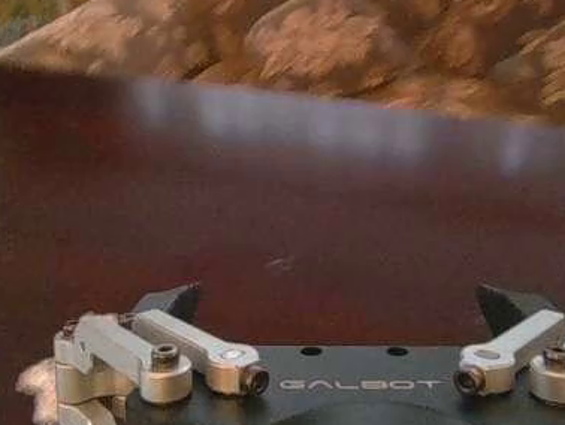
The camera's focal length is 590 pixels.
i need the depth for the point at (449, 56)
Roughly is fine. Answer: 141cm.
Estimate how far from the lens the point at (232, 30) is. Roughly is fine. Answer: 155cm.
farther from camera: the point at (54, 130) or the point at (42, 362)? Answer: The point at (54, 130).
